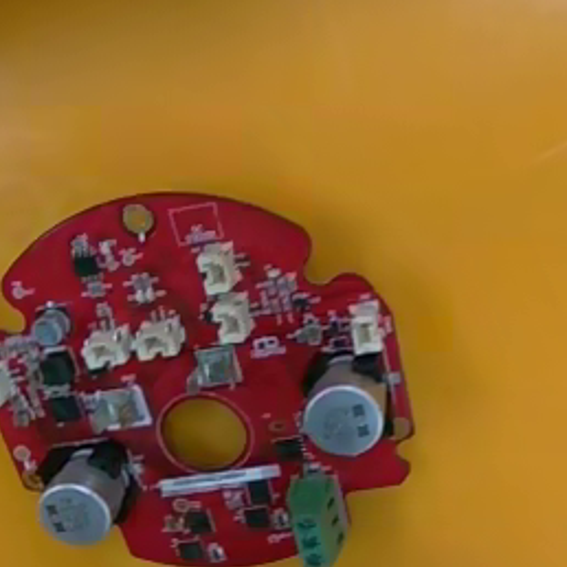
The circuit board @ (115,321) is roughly 0.088 metres across.
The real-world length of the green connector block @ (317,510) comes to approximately 0.021 metres.
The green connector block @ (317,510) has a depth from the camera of 0.184 metres.
